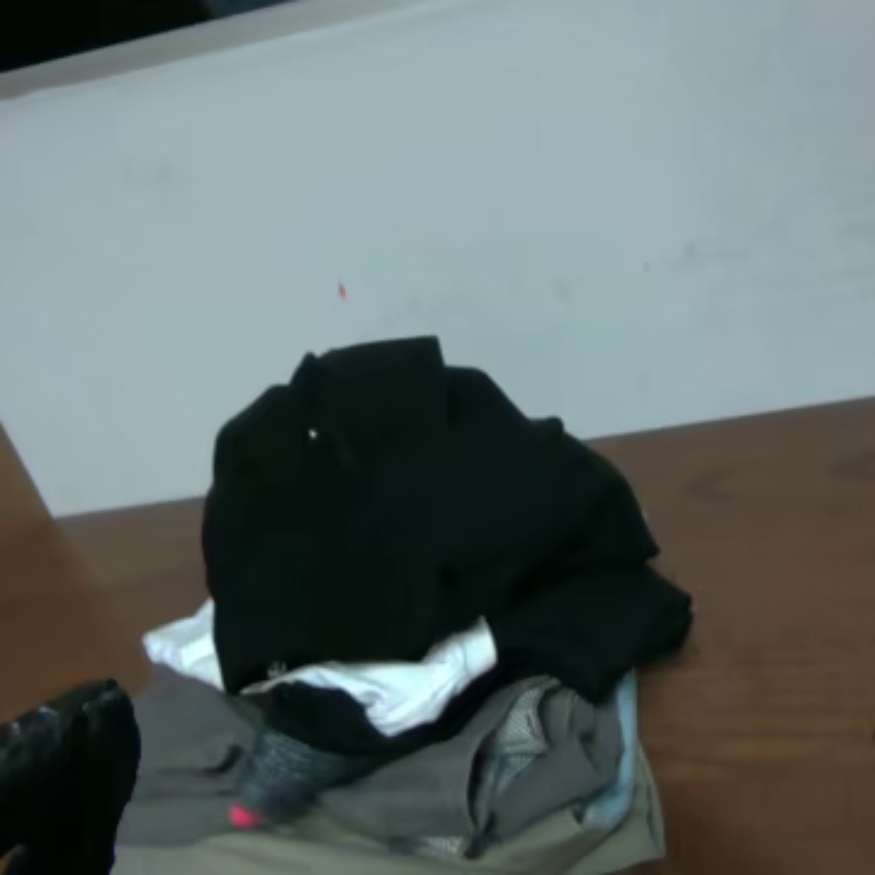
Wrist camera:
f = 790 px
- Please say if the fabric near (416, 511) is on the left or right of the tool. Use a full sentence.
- Relative to my fingers, the fabric near (416, 511) is on my left.
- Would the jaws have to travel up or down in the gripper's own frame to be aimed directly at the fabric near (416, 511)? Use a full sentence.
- To aim directly at the fabric near (416, 511), the end effector must shift, in its own frame, down.
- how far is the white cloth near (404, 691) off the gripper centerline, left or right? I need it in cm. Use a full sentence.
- Taken left-right from the claw, the white cloth near (404, 691) is located 4.3 cm to the left.
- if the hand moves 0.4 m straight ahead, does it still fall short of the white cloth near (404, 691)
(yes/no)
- no
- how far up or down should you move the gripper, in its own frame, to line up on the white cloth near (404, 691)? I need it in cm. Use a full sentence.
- For the arm to point straight at the white cloth near (404, 691), its up/down shift in the end effector's frame is 16.0 cm down.
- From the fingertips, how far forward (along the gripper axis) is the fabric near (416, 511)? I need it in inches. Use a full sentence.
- Along the gripper's pointing direction, the fabric near (416, 511) lies ahead of the fingertips by 9.2 in.
